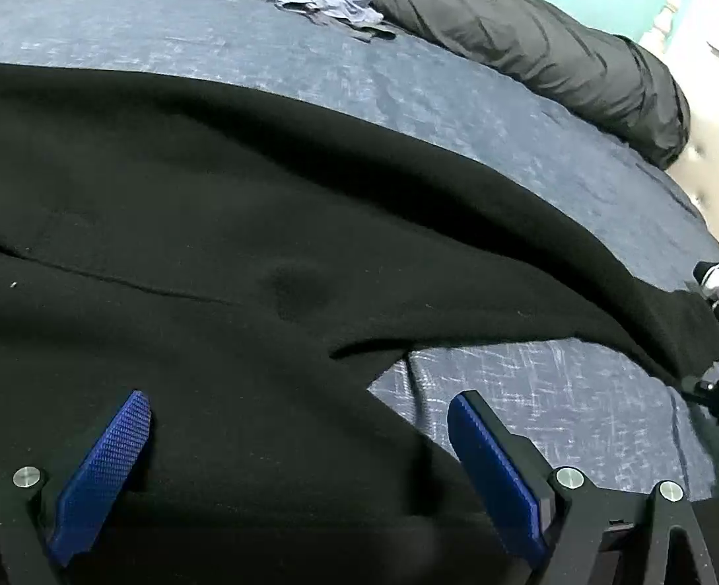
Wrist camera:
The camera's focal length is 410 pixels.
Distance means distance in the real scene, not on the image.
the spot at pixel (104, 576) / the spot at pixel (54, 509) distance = 38 millimetres.
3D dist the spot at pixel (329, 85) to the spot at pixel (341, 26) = 279 millimetres.
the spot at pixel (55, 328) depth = 107 millimetres.
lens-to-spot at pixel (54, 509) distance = 52 millimetres.
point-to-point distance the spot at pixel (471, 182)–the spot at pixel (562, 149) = 504 millimetres.
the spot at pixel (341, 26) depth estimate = 548 millimetres.
